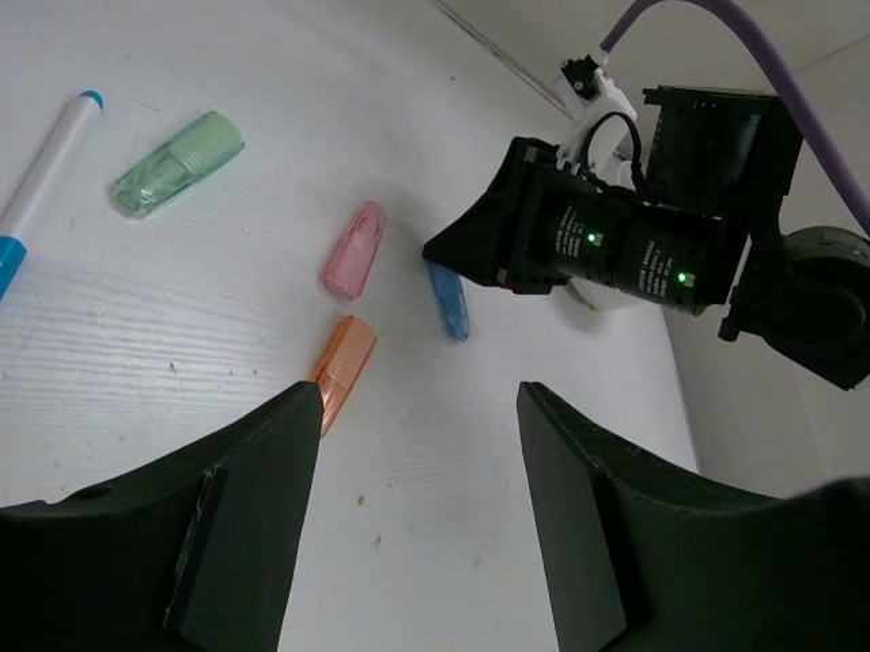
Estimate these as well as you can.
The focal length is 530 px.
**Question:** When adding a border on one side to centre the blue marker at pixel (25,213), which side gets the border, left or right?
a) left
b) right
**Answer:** a)

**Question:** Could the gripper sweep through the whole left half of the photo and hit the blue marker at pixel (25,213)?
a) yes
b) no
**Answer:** a)

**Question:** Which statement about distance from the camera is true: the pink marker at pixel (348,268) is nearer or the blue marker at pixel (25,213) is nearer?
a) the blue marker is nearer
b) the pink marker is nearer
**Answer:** a)

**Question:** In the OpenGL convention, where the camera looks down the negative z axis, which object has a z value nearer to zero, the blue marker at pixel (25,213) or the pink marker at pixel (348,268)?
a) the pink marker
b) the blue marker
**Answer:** b)

